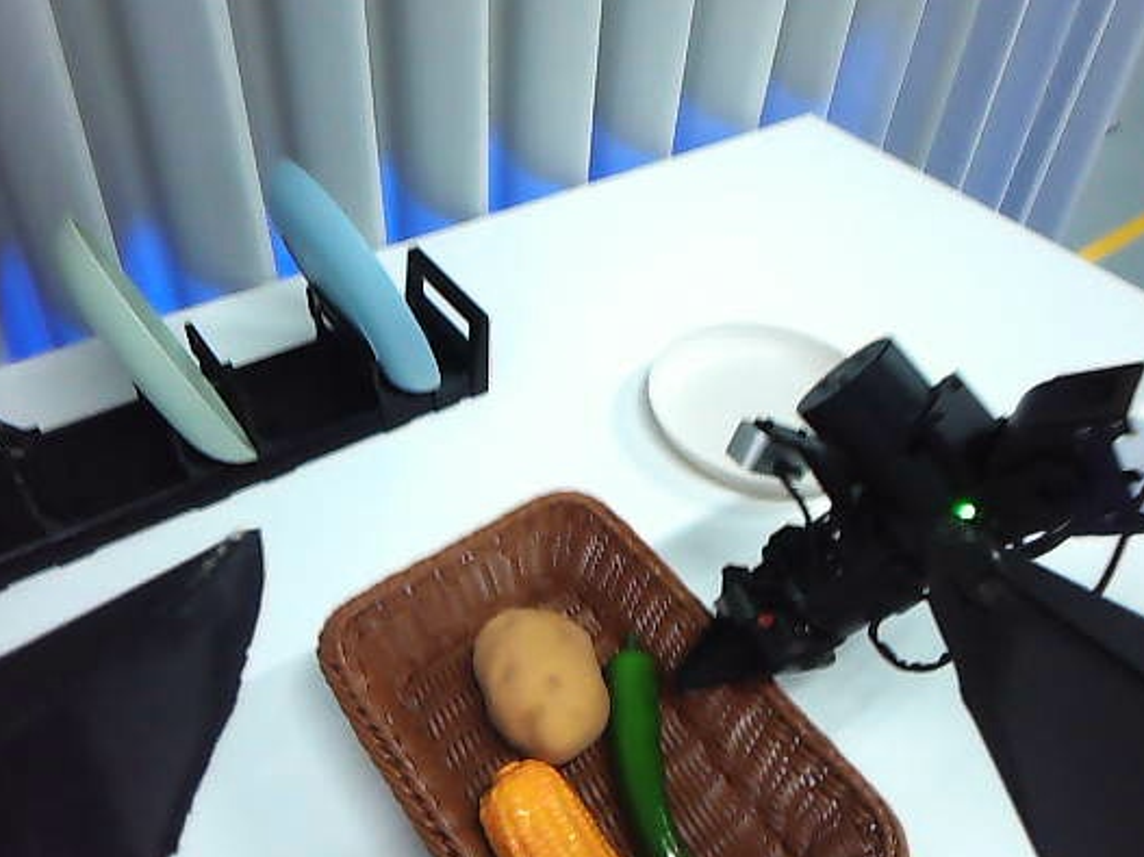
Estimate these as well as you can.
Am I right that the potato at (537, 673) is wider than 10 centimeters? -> no
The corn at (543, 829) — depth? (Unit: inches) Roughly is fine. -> 19 inches or so.
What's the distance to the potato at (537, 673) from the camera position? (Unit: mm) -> The depth is 546 millimeters.
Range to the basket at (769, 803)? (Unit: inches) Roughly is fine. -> Approximately 21 inches.
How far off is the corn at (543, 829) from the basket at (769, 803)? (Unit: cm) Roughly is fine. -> That's roughly 13 centimeters.
